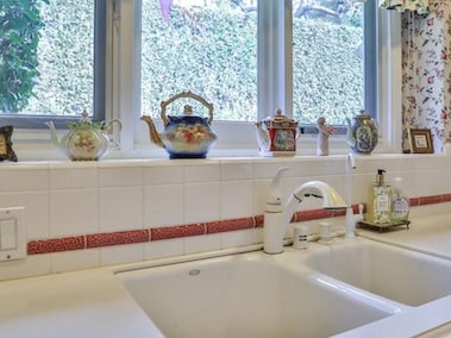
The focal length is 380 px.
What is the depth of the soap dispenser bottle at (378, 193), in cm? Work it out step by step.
Edge pixels: (383, 168), (377, 224)
Physical span ≈ 19.6 cm
Apparent span = √((383 - 377)² + (224 - 168)²) = 56 px
Depth = focal length · physical span / apparent span = 380 · 19.6 / 56 = 133.0 cm
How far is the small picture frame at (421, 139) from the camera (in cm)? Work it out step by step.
Edge pixels: (421, 128), (421, 154)
Physical span ≈ 11.5 cm
Apparent span = 154 - 128 = 26 px
Depth = focal length · physical span / apparent span = 380 · 11.5 / 26 = 168.1 cm
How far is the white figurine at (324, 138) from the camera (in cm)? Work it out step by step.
Edge pixels: (323, 116), (323, 156)
Physical span ≈ 14.6 cm
Apparent span = 156 - 116 = 40 px
Depth = focal length · physical span / apparent span = 380 · 14.6 / 40 = 138.7 cm
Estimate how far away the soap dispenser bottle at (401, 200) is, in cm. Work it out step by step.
Edge pixels: (400, 177), (400, 221)
Physical span ≈ 15.5 cm
Apparent span = 221 - 177 = 44 px
Depth = focal length · physical span / apparent span = 380 · 15.5 / 44 = 133.9 cm
